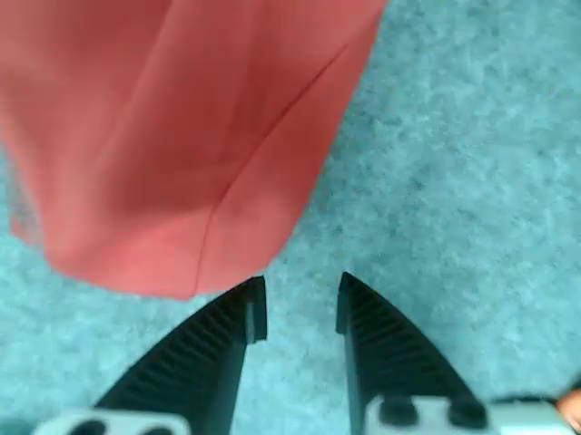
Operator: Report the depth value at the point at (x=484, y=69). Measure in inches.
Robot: Relative to the camera, the point at (x=484, y=69) sits at a depth of 5.8 inches.
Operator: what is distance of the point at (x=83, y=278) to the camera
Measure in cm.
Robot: The camera sees the point at (x=83, y=278) at a depth of 17.2 centimeters.
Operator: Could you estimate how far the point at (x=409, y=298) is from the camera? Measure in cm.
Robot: The distance from the camera to the point at (x=409, y=298) is 18.5 centimeters.
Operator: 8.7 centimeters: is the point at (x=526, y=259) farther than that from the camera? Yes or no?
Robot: Yes
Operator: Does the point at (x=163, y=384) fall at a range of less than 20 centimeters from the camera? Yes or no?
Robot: Yes
